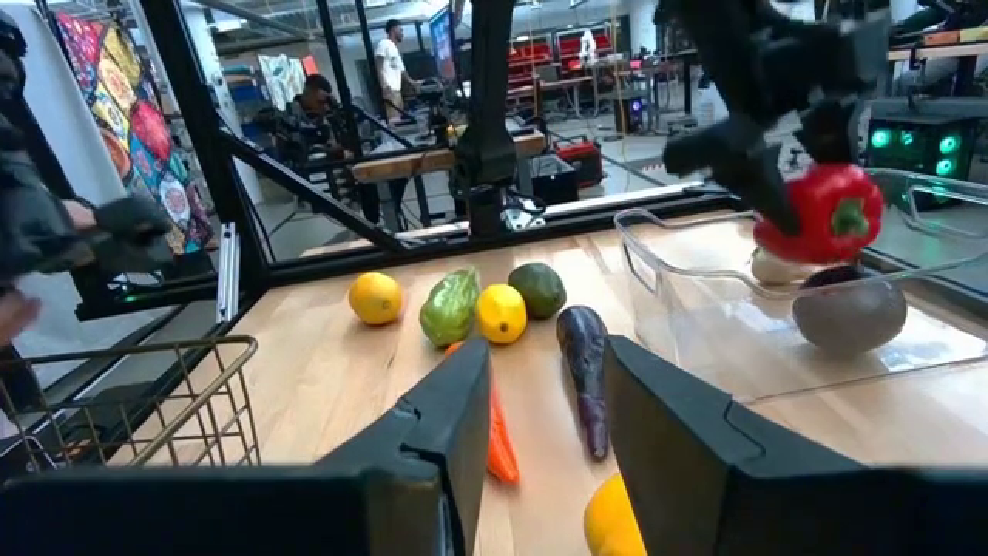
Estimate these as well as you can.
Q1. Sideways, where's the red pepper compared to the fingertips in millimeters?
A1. right: 246 mm

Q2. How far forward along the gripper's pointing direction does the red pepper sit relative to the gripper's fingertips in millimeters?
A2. about 275 mm

